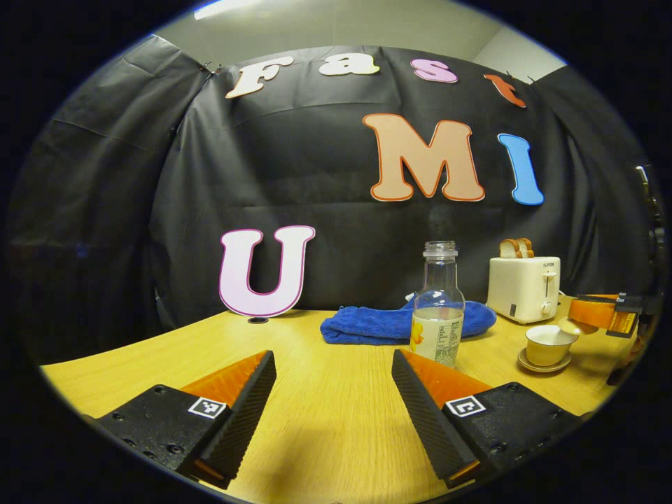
Going by depth from the camera, is the blue towel at pixel (404, 322) the nearer one relative to the point at (284, 107)? Reply YES or NO. -> YES
camera to the point at (343, 150) distance pls -> Roughly 0.625 meters
Which one is closer up, the point at (293, 415) or the point at (330, 384)? -> The point at (293, 415)
